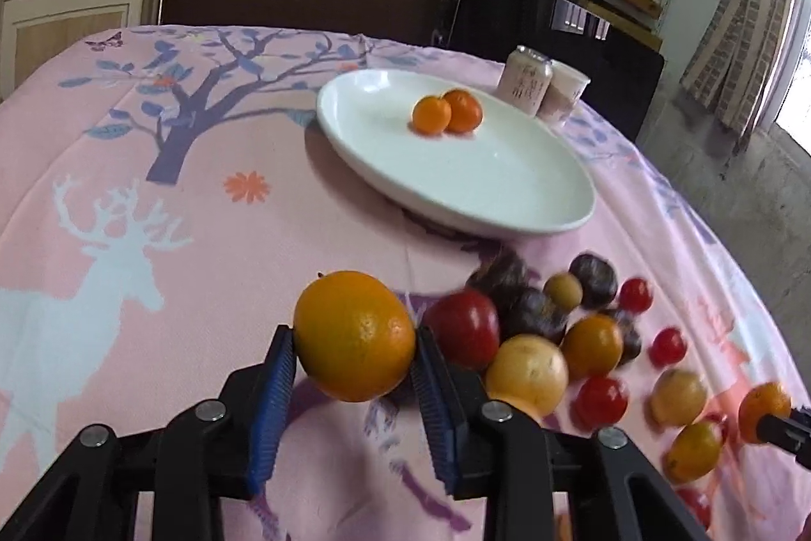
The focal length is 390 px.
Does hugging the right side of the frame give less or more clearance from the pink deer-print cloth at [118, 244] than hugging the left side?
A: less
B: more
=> B
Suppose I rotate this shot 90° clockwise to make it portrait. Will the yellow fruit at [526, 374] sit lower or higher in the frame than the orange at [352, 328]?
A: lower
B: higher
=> A
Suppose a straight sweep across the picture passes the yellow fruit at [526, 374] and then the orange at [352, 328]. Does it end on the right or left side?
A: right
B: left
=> B
